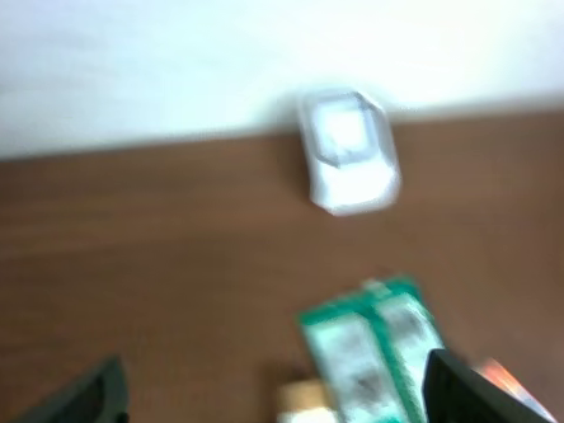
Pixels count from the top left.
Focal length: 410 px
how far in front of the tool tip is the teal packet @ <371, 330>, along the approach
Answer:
287 mm.
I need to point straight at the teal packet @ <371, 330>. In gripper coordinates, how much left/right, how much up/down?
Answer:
Right 102 mm / down 227 mm.
